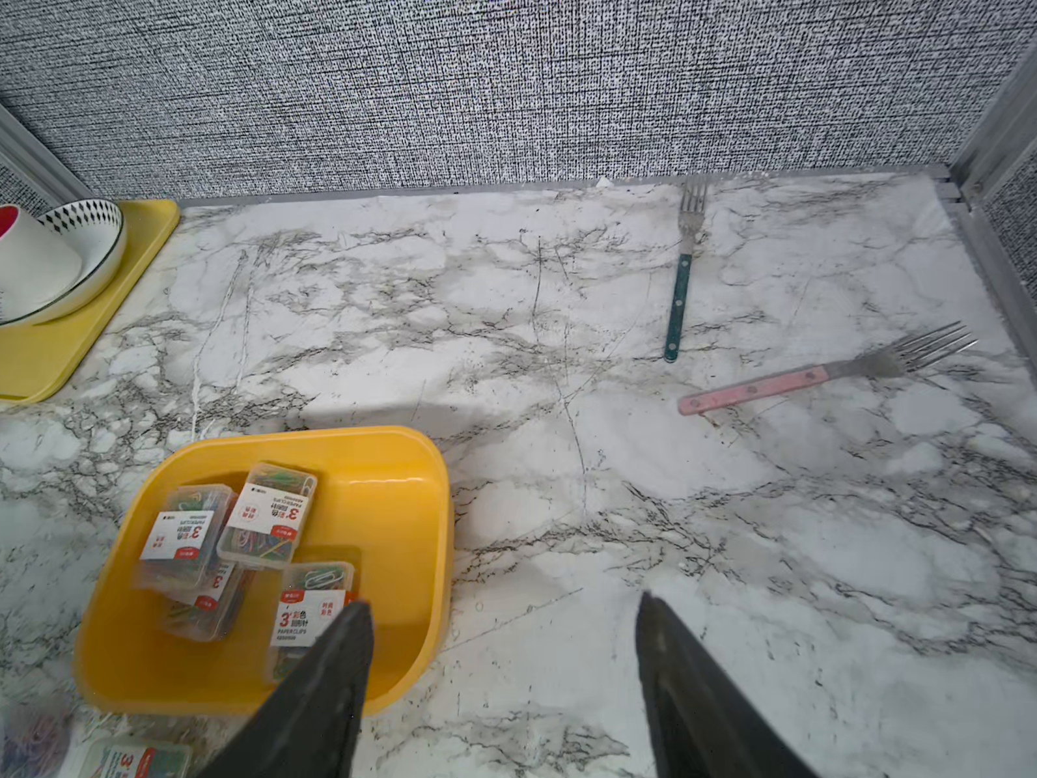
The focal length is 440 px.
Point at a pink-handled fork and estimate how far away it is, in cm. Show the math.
Position in the image: (768, 389)
Edge pixels: (687, 415), (973, 336)
Span in pixels = √((973 − 687)² + (415 − 336)²) = 297 px
Real span ≈ 24.5 cm
Depth = focal length × real span ÷ span in pixels = 440 × 24.5 ÷ 297 = 36.3 cm
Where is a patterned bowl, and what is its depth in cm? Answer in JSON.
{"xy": [91, 236], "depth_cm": 60.9}
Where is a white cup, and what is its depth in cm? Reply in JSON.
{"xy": [10, 256], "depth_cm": 49.2}
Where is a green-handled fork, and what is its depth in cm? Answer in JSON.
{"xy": [681, 296], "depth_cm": 41.6}
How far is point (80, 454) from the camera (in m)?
0.45
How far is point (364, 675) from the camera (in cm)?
9.1
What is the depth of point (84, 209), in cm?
61.6
